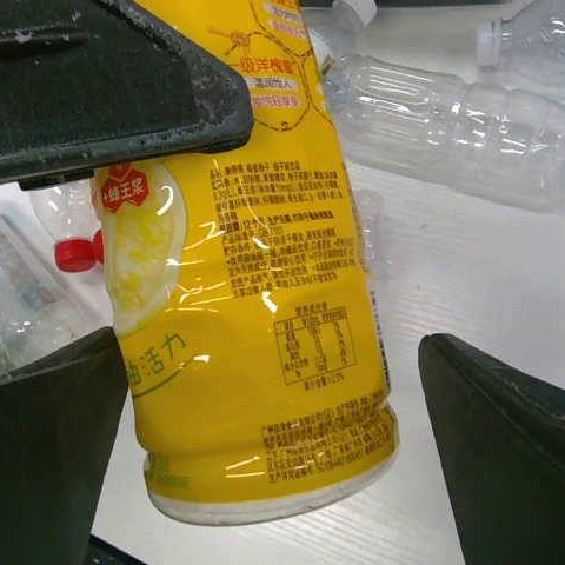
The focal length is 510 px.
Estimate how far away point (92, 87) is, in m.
0.098
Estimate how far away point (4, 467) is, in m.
0.083
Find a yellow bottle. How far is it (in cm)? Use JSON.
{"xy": [239, 279], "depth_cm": 10.3}
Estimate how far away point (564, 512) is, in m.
0.074
